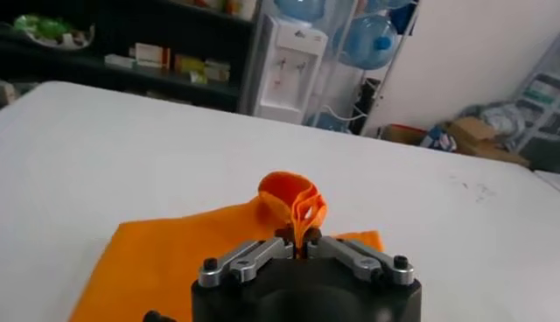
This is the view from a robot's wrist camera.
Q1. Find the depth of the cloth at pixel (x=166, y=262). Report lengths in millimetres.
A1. 270 millimetres.

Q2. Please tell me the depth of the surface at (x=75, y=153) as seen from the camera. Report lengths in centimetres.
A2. 39.6 centimetres.

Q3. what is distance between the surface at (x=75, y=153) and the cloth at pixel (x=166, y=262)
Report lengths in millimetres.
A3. 244 millimetres.

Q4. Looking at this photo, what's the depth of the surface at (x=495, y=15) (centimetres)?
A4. 194.3 centimetres.

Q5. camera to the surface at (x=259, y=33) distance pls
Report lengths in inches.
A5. 63.7 inches.

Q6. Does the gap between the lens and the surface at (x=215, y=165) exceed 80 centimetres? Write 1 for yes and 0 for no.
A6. 0

